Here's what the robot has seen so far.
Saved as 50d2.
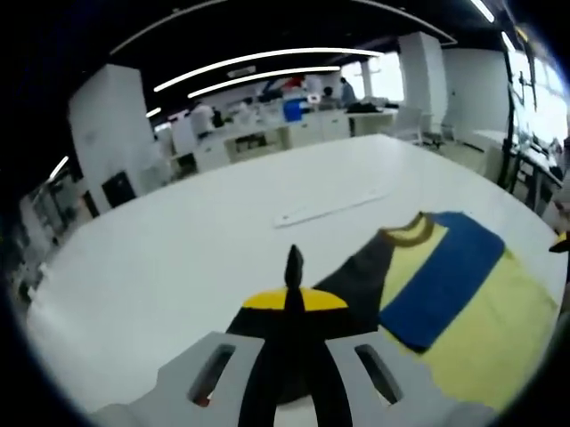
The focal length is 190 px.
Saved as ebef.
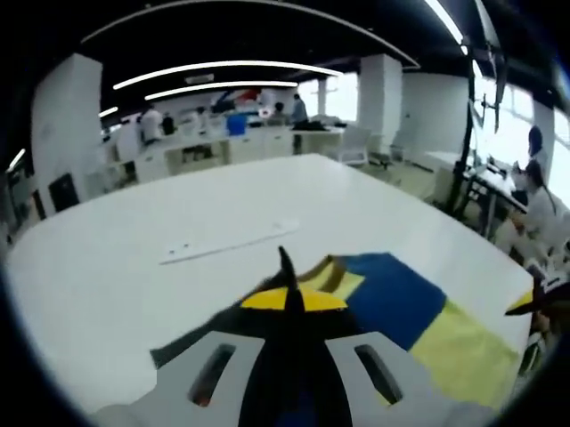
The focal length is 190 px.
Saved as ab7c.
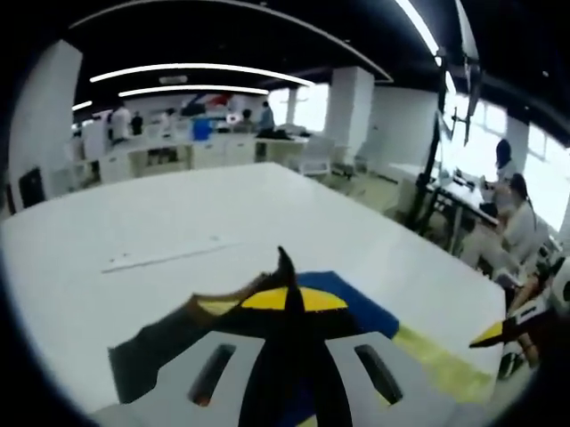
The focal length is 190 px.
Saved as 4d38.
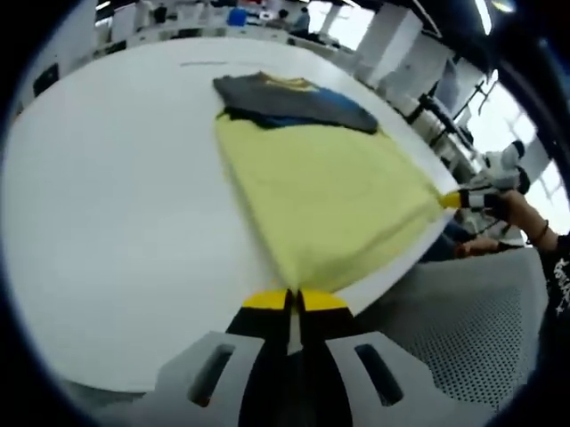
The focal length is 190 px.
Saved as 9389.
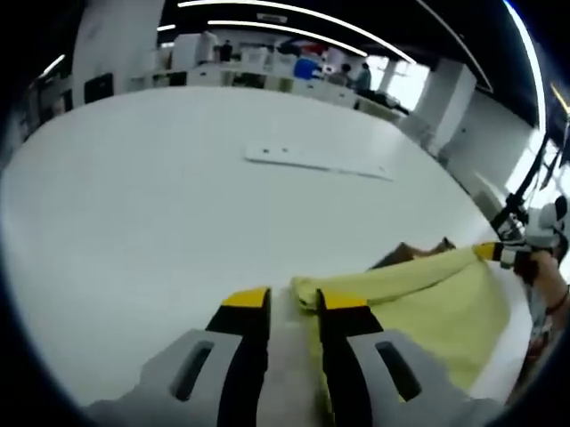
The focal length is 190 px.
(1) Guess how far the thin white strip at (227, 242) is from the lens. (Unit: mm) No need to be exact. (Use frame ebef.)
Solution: The thin white strip at (227, 242) appears at a camera distance of 361 millimetres.
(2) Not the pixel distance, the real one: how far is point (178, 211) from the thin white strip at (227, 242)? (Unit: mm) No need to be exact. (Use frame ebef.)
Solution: From point (178, 211) to the thin white strip at (227, 242) it is 239 millimetres.
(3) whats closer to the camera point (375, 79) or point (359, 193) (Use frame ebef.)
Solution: For point (375, 79) versus point (359, 193), closer to the camera is point (359, 193).
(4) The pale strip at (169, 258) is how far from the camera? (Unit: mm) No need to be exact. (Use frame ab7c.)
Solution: As far as I can tell, the pale strip at (169, 258) is 286 millimetres from the camera.
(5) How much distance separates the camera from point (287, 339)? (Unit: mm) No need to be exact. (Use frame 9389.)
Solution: The distance between the lens and point (287, 339) is 107 millimetres.
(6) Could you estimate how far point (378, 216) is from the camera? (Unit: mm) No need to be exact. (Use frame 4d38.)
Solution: The scene depth at point (378, 216) is 197 millimetres.
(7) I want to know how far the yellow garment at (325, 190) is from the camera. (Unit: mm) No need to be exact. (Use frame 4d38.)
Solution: Measured from the camera, the yellow garment at (325, 190) is 195 millimetres away.
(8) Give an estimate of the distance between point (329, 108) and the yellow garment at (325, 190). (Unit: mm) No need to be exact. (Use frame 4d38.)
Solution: Point (329, 108) and the yellow garment at (325, 190) sit about 223 millimetres from each other.
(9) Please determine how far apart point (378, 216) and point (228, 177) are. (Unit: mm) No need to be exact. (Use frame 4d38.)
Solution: Measured point to point, point (378, 216) and point (228, 177) are 162 millimetres apart.
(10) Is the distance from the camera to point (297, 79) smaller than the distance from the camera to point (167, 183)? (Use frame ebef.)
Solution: No
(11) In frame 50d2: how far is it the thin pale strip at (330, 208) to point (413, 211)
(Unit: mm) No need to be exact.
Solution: The Euclidean distance from the thin pale strip at (330, 208) to point (413, 211) measures 194 millimetres.
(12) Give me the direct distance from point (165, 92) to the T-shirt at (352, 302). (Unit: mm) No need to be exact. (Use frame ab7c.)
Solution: The distance separating point (165, 92) and the T-shirt at (352, 302) is roughly 6304 millimetres.
